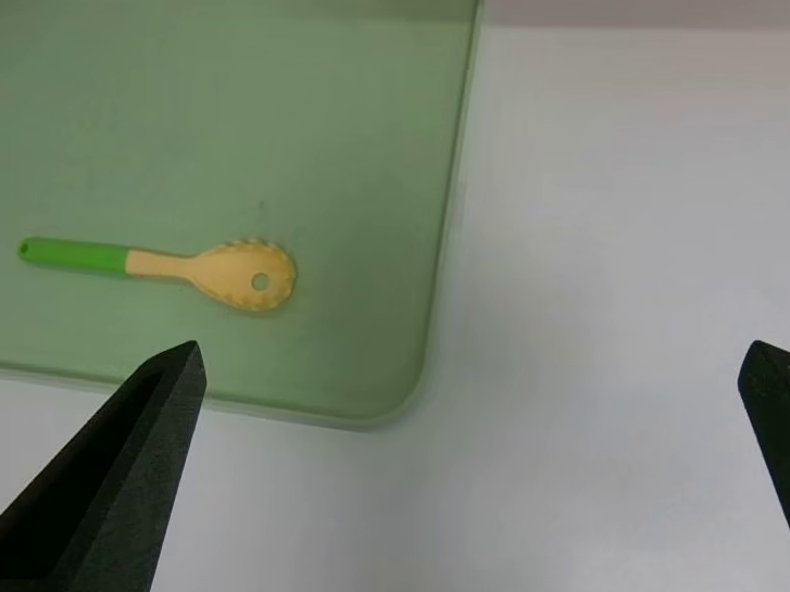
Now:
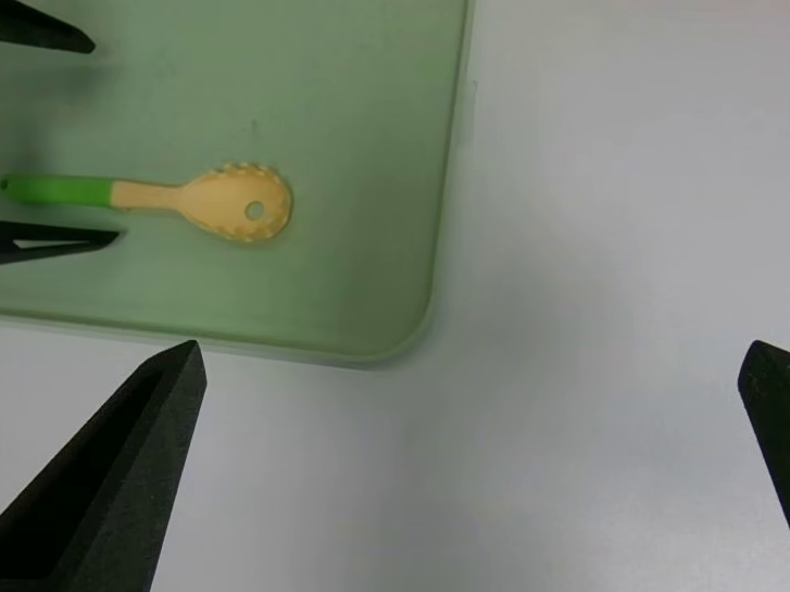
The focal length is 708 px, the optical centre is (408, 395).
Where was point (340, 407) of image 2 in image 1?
[335, 466]
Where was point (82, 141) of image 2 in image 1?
[100, 212]
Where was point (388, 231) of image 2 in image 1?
[384, 305]
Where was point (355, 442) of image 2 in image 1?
[348, 499]
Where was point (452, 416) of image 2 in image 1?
[439, 477]
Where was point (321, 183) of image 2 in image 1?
[323, 259]
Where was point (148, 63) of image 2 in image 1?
[166, 144]
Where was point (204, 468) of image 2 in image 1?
[203, 520]
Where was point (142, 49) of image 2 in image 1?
[161, 131]
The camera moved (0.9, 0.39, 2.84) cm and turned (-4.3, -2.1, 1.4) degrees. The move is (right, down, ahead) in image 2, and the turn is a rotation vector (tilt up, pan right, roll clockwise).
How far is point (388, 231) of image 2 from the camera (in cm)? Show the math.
In image 1: (384, 305)
Lens distortion: small
Without the rotation = (384, 305) rotated by (4.3, 2.1, -1.4) degrees = (407, 251)
Disparity in y = 251 − 231 = 20 px
Pixels from centre = 251 − 395 = -144 px
Depth = (focal length × move down − pixels from centre × move ahead) ÷ disparity = (708 × 0.39 − (-144) × 2.84) ÷ 20 = (276.12 − (-408.96)) ÷ 20 = 685.08 ÷ 20 = 34.3 cm
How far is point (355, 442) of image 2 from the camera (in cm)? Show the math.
In image 1: (348, 499)
Lens distortion: small
Without the rotation = (348, 499) rotated by (4.3, 2.1, -1.4) degrees = (376, 446)
Disparity in x = 376 − 355 = 21 px
Pixels from centre = 376 − 408 = -32 px
Depth = (focal length × move right − pixels from centre × move ahead) ÷ disparity = (708 × 0.9 − (-32) × 2.84) ÷ 21 = (637.2 − (-90.88)) ÷ 21 = 728.08 ÷ 21 = 34.7 cm
